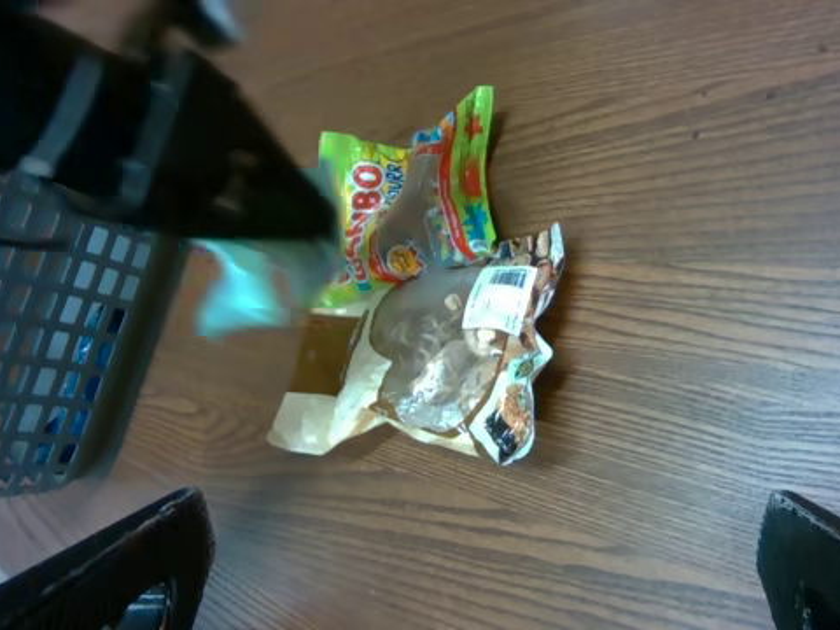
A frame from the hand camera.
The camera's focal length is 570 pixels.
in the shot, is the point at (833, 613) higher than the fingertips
no
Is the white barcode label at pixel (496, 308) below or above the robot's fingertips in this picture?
above
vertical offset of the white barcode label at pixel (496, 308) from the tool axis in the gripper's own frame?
7.3 centimeters down
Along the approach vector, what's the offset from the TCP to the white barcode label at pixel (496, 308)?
25.0 centimeters
